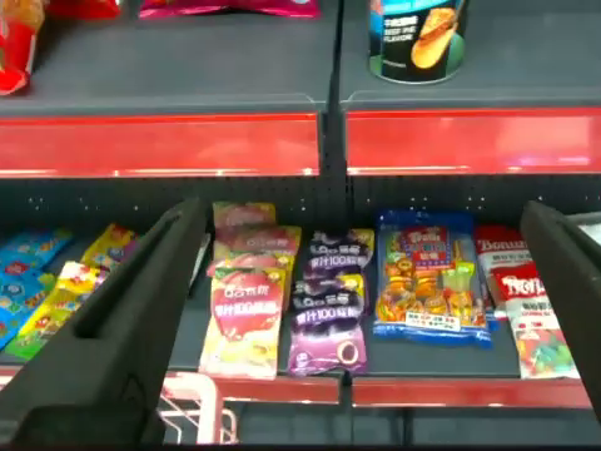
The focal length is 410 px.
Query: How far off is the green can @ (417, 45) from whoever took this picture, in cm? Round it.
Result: 24 centimeters.
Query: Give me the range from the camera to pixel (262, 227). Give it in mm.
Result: 734 millimeters.
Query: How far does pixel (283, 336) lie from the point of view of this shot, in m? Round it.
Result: 0.59 meters.
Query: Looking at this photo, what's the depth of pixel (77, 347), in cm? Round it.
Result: 8 centimeters.
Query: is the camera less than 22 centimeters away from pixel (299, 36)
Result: Nope.
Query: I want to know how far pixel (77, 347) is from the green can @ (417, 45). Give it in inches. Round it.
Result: 9 inches.
